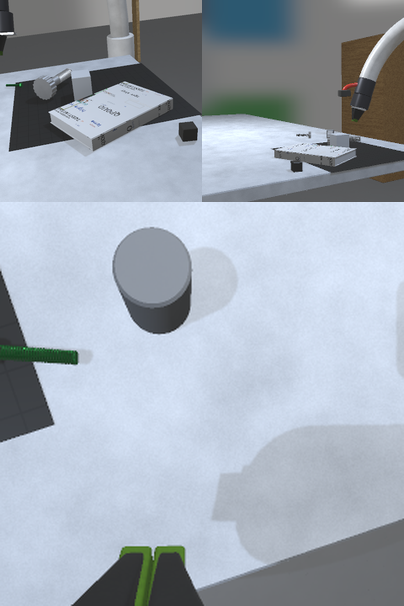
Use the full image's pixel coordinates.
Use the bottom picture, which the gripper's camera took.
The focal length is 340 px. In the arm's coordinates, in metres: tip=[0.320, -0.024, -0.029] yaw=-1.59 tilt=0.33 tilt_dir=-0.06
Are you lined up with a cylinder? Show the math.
Cylinder: pixel (154, 279)
Spot straight below the gripper: (167, 522)
Error right in the image ≈ -0.002 m
Error up in the image ≈ 0.090 m
Image right, in the arm's axes = (cos(yaw), sin(yaw)) = (cos(-1.59), sin(-1.59)) = (-0.019, -1.000)
Image up, in the arm's axes = (-sin(yaw), cos(yaw)) = (1.000, -0.019)
Move = error right × image right + error up × image up = -0.002 × (-0.019, -1.000) + 0.090 × (1.000, -0.019) = (0.090, 0.000) m
Target = tip + move = (0.320, -0.024) + (0.090, 0.000) = (0.410, -0.024) m
Distance to move = √(0.090² + 0.000²) = 0.090 m
Lined up (within 0.02 m)? 0.090 ≥ 0.02, so no
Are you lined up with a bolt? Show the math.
Bolt: pixel (21, 354)
Spot straight below the gripper: (167, 522)
Error right in the image ≈ -0.057 m
Error up in the image ≈ 0.070 m
Image right, in the arm's axes = (cos(yaw), sin(yaw)) = (cos(-1.59), sin(-1.59)) = (-0.019, -1.000)
Image up, in the arm's axes = (-sin(yaw), cos(yaw)) = (1.000, -0.019)
Move = error right × image right + error up × image up = -0.057 × (-0.019, -1.000) + 0.070 × (1.000, -0.019) = (0.071, 0.056) m
Target = tip + move = (0.320, -0.024) + (0.071, 0.056) = (0.391, 0.032) m
Distance to move = √(0.071² + 0.056²) = 0.090 m
Lined up (within 0.02 m)? 0.090 ≥ 0.02, so no
